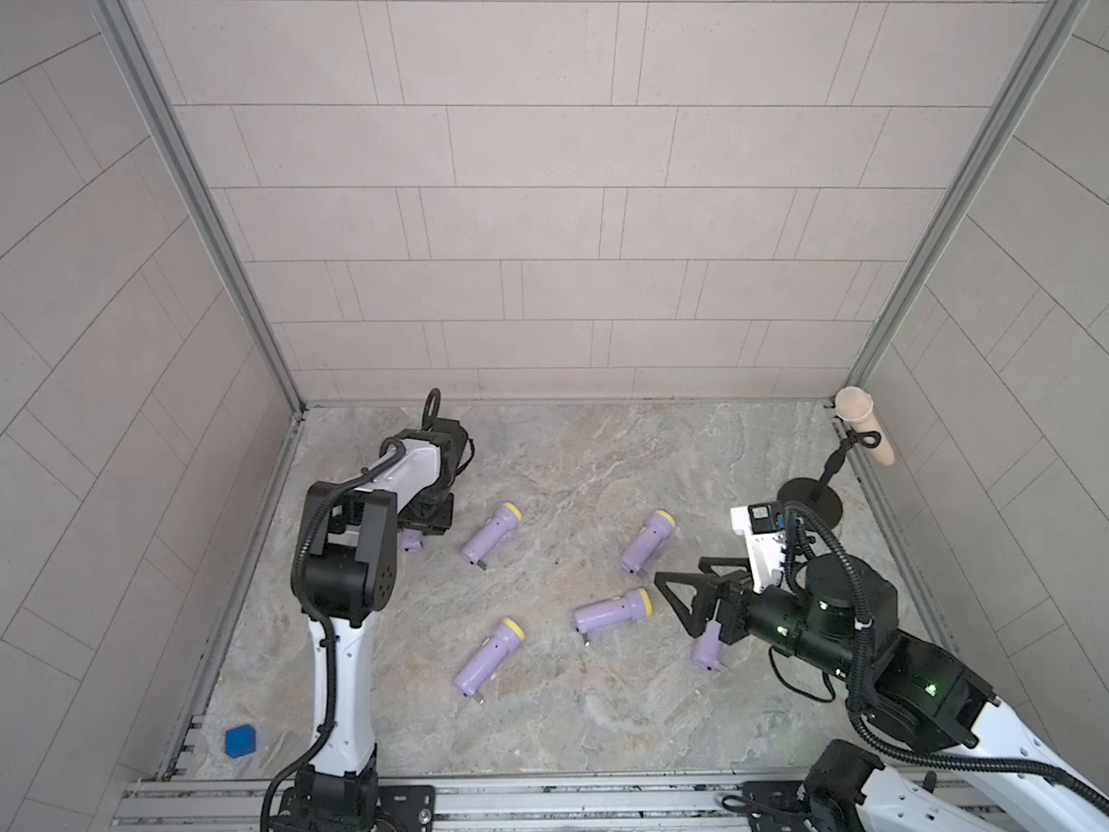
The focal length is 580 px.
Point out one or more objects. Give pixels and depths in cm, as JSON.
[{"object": "purple flashlight", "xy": [662, 525], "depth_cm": 98.4}, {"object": "black round stand base", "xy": [813, 492], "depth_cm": 102.5}, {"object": "purple flashlight", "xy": [588, 618], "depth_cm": 87.8}, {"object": "blue hexagonal piece", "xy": [240, 740], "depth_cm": 77.7}, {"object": "purple flashlight", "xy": [507, 636], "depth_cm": 85.6}, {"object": "aluminium rail frame", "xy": [208, 820], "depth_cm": 73.6}]
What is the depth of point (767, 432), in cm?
116.5
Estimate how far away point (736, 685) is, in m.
0.848
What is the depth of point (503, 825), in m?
0.731
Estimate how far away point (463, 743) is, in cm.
79.7
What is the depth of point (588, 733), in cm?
80.2
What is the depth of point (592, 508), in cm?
104.5
